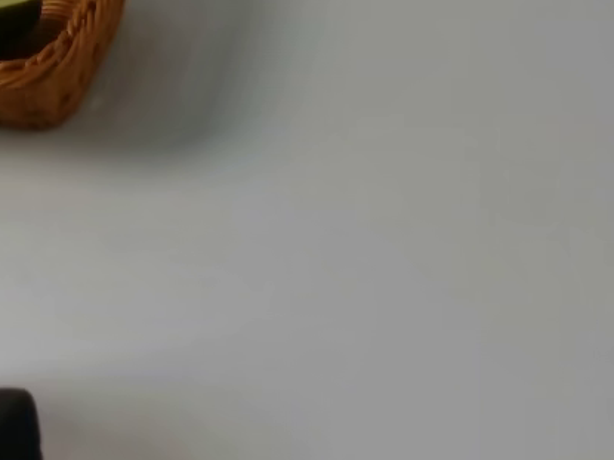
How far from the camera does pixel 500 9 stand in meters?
0.586

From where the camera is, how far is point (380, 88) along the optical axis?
543 millimetres

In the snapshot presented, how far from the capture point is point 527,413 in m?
0.405

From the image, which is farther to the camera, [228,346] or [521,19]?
[521,19]

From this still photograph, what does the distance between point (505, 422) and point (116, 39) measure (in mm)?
345

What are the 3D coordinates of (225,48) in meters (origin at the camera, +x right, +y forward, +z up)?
(-0.052, 0.571, 0.117)

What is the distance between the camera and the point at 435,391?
0.414 metres

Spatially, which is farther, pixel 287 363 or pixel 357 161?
pixel 357 161

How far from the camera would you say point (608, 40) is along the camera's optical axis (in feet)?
1.850

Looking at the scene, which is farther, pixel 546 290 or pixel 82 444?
pixel 546 290

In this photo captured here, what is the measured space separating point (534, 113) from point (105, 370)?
0.284 meters

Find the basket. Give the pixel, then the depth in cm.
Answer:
(61, 51), 47.4 cm

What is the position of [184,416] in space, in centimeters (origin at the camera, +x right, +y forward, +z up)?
(-5.5, 41.1, -8.4)

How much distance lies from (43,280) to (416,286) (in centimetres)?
18.8

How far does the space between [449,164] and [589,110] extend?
9.8cm

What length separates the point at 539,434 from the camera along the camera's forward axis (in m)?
0.399

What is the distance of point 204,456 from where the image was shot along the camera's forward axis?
399 mm

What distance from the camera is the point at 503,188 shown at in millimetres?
488
